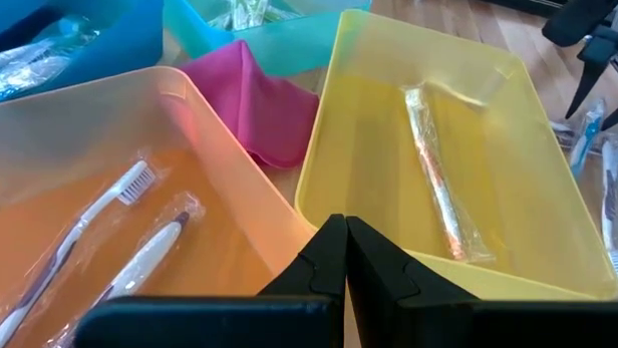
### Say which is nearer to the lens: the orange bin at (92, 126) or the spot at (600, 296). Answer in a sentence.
Of the orange bin at (92, 126) and the spot at (600, 296), the shallower in depth is the spot at (600, 296).

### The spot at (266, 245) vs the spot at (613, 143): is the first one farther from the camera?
no

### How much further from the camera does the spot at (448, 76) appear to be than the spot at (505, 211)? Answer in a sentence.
The depth of the spot at (448, 76) exceeds that of the spot at (505, 211) by 3.1 inches.

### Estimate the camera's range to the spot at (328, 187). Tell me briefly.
The spot at (328, 187) sits 10.4 inches from the camera.

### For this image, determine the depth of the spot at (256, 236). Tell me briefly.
The spot at (256, 236) sits 8.6 inches from the camera.

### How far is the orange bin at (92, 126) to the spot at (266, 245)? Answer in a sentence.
The 3D distance between the orange bin at (92, 126) and the spot at (266, 245) comes to 5.4 inches.

